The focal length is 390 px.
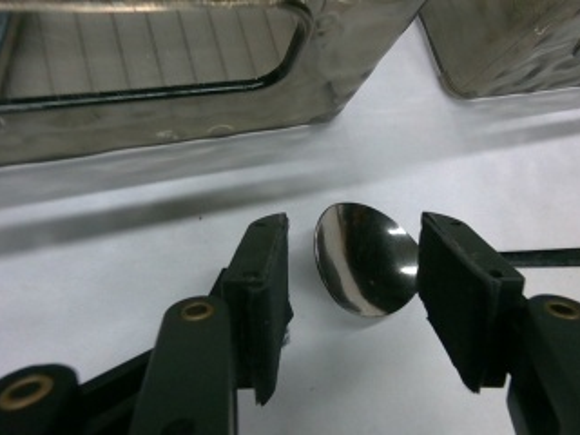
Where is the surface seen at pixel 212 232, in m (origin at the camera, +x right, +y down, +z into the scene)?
(-0.023, 0.005, 0.124)

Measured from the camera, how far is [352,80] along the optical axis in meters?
0.116

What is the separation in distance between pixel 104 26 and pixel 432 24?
0.408 ft

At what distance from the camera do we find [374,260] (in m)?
0.115

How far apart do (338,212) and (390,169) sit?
0.038 metres

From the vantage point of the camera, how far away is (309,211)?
0.439 ft

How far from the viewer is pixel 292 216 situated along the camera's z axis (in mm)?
132

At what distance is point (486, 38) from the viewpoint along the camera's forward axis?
13.7cm

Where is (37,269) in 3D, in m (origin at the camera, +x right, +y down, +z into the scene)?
(-0.067, 0.014, 0.109)

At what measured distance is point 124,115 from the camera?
101 millimetres

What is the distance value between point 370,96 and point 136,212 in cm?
9.6

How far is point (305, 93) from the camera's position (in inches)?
4.53

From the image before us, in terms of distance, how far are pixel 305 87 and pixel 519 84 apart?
109 mm

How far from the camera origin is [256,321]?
0.070 meters

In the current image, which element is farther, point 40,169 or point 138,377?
point 40,169

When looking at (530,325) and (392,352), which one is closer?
(530,325)

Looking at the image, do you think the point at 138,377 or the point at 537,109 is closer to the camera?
the point at 138,377
